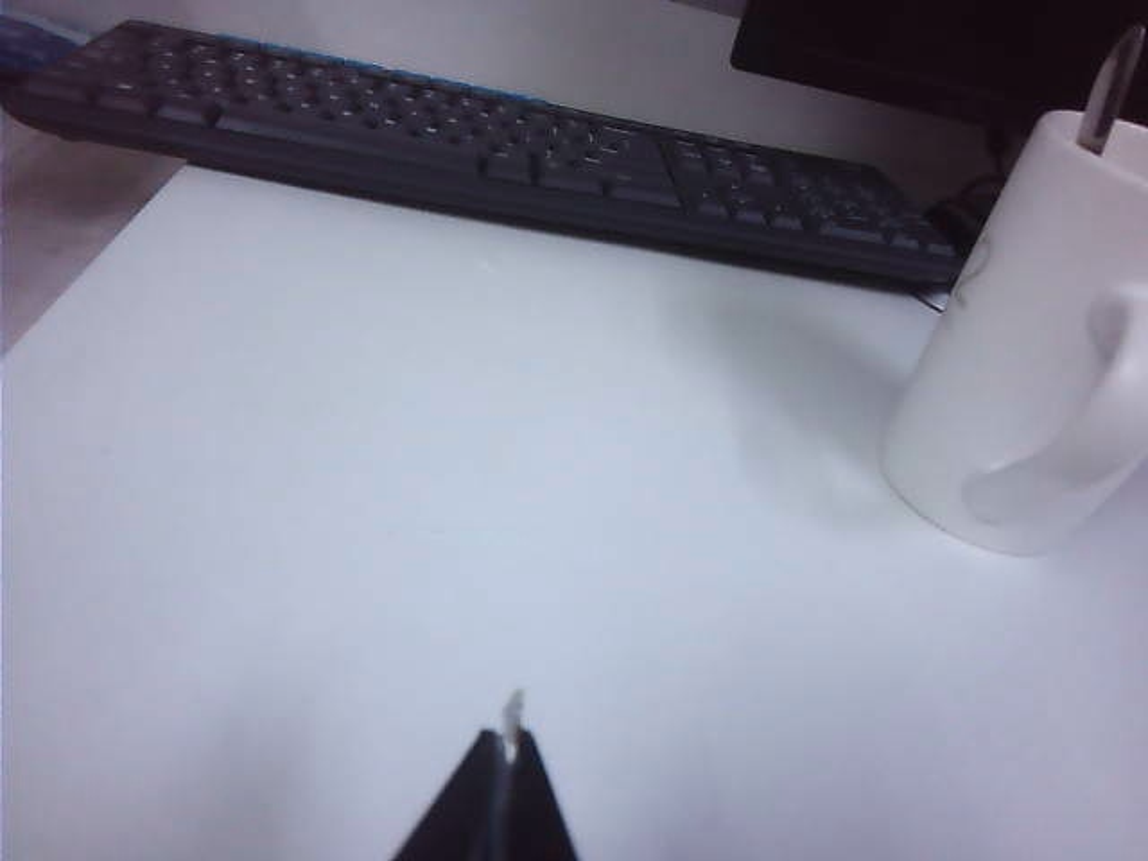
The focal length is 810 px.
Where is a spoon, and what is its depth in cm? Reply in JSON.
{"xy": [1113, 81], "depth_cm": 21.4}
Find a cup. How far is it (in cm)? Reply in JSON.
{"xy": [1032, 359], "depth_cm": 23.2}
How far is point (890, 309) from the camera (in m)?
0.411
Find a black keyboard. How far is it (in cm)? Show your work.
Position in the image: (487, 135)
Opposite edges: (40, 66), (951, 248)
Apparent size = √((951 - 40)² + (248 - 66)²) = 929 px
Real size ≈ 43.5 cm
Distance from the camera = focal length × real size / apparent size = 810 × 43.5 / 929 = 37.9 cm
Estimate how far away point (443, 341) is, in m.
0.297
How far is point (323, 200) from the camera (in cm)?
36.1
